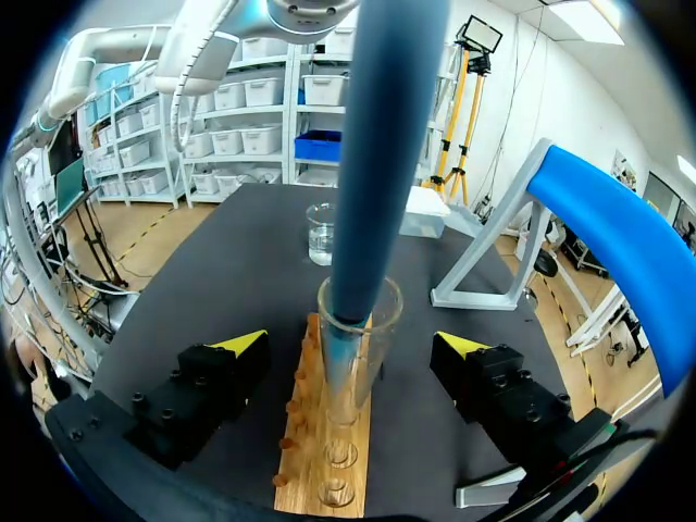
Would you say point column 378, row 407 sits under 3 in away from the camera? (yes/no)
No

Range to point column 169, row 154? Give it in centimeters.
177.3 cm or so.

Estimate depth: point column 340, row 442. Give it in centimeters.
Approximately 15.4 cm.

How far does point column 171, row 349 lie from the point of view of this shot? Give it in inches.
Around 8.2 in.

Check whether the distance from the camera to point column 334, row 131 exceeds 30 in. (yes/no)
Yes

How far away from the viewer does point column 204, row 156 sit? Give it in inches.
About 65.4 in from the camera.

